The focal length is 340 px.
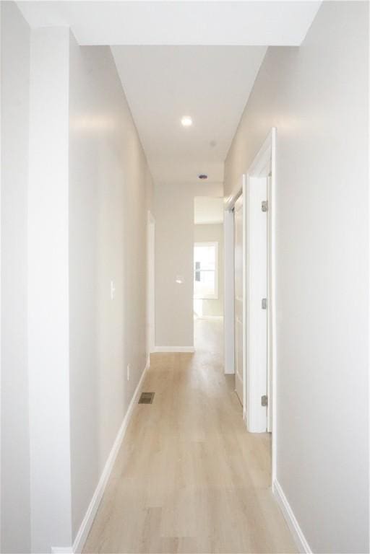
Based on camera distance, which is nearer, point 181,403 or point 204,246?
point 181,403

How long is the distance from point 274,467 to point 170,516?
65 cm

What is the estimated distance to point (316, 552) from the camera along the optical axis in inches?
55.1

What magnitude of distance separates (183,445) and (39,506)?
1283 mm

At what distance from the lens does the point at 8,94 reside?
128 cm

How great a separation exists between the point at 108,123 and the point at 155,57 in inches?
23.4

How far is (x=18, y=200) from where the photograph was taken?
136 cm

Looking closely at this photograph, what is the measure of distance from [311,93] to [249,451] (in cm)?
227

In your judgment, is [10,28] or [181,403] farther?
[181,403]

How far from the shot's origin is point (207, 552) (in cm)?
157

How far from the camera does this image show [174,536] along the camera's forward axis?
1.66 metres

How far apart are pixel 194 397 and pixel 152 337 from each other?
2.07 meters

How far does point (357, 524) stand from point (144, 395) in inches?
108

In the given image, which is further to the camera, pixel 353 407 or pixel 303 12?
pixel 303 12

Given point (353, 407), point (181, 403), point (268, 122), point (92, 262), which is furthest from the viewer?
point (181, 403)

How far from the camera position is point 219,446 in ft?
8.30

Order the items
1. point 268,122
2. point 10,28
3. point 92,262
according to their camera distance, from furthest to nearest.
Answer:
point 268,122 > point 92,262 > point 10,28

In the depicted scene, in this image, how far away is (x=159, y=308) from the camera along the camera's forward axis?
5609 millimetres

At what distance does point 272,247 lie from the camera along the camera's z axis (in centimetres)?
205

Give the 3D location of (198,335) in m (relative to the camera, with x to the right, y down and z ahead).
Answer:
(0.28, 1.23, 7.25)

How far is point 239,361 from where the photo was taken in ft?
11.5

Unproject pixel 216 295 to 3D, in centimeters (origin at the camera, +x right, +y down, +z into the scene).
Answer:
(91, 53, 993)

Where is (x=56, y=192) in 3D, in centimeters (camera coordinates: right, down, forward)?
(-53, -35, 143)
